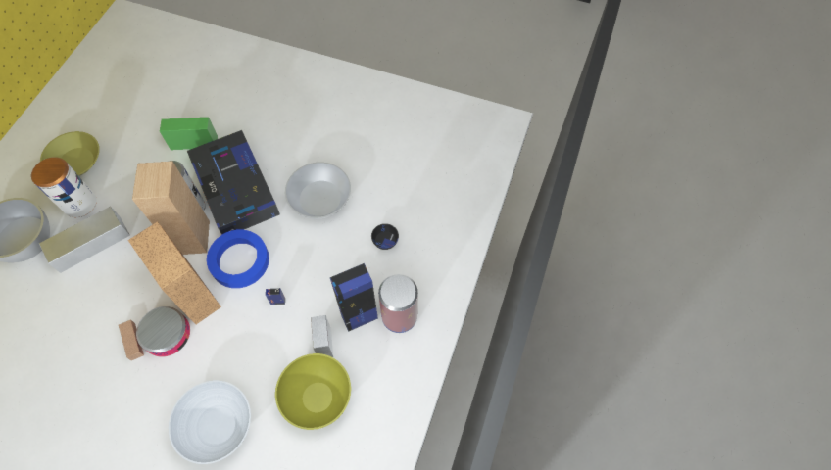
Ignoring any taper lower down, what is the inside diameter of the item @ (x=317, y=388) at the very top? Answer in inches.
4.7 in.
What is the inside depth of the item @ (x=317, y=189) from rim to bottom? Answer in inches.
1.3 in.
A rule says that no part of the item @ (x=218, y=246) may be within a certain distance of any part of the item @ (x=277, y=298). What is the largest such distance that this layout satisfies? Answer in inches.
1.9 in.
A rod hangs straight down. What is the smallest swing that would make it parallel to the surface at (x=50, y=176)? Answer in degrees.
89°.
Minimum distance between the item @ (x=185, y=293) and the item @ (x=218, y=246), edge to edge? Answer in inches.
0.8 in.
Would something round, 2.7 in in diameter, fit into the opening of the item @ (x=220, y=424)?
Yes.
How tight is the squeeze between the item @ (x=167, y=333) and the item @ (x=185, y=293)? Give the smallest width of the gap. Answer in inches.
0.3 in.
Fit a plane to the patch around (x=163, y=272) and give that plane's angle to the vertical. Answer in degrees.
90°.
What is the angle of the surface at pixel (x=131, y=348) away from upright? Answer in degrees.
89°.
